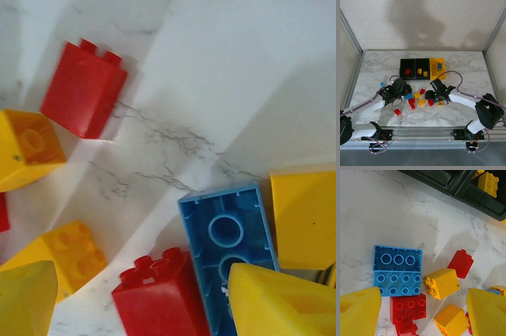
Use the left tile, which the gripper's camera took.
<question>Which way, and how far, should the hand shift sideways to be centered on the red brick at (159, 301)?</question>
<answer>right: 0.6 cm</answer>
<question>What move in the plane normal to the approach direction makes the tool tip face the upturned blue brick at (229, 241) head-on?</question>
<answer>right: 3.4 cm / up: 0.1 cm</answer>
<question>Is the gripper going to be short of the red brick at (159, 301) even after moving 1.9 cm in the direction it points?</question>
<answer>no</answer>
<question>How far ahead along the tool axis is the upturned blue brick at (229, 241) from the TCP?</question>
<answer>about 1.7 cm</answer>
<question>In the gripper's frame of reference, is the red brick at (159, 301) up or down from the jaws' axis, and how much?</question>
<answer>down: 2.1 cm</answer>
